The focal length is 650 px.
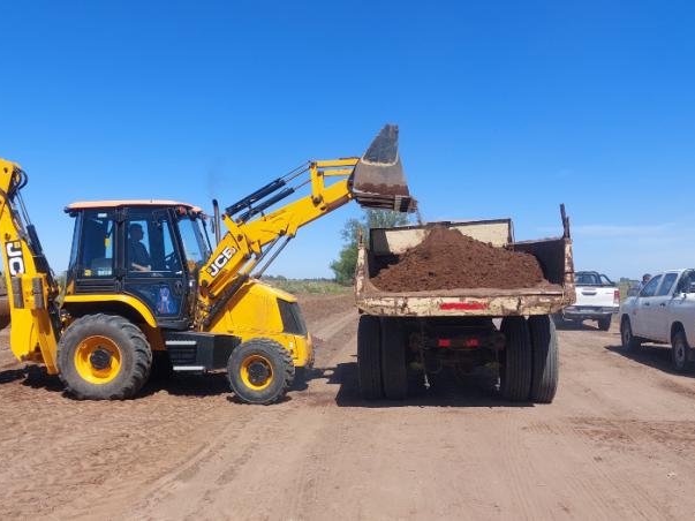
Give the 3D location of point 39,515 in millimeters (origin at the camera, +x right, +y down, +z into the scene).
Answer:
(-2129, 1766, 4413)

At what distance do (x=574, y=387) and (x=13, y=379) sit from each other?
865cm

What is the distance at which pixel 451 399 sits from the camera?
8779mm

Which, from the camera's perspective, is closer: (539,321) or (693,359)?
(539,321)

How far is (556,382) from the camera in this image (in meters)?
8.33

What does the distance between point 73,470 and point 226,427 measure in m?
1.99

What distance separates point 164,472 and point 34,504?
108cm

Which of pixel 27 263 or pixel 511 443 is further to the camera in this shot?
pixel 27 263

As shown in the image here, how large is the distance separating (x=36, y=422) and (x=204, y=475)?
307cm

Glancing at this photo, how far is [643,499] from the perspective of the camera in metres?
4.75

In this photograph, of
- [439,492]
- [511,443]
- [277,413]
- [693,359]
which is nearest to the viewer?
[439,492]

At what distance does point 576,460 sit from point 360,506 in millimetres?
2246

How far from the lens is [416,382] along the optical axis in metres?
10.1

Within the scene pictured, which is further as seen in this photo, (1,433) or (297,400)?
(297,400)

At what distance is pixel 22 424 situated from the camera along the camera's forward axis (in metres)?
7.11

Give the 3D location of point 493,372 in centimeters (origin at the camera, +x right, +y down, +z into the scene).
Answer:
(203, 156, 912)

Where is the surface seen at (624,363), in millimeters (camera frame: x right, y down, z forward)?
(5382, 2010, 12873)

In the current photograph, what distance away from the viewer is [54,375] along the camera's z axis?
10.1m

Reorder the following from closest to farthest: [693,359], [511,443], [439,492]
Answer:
[439,492] → [511,443] → [693,359]

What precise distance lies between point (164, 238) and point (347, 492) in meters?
5.26

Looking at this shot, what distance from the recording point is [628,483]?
511 cm

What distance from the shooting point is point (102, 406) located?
8267mm

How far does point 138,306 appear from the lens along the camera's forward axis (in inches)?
347
